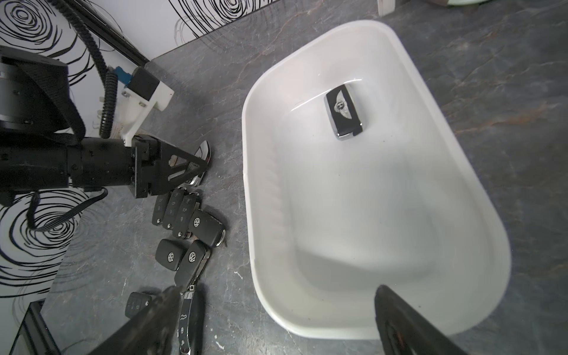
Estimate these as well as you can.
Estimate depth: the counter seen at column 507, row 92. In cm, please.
Approximately 17.2 centimetres.

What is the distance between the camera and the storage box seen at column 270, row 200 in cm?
Approximately 22.4 centimetres.

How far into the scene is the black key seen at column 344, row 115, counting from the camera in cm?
Approximately 21.8 centimetres.

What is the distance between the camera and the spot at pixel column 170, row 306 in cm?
Approximately 8.4 centimetres.

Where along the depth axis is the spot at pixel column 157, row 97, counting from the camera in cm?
Approximately 25.8 centimetres.

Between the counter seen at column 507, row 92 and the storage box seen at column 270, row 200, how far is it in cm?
Approximately 23.4 centimetres.

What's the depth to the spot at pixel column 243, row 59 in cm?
Approximately 38.5 centimetres.

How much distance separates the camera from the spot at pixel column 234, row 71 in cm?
Approximately 39.0 centimetres.

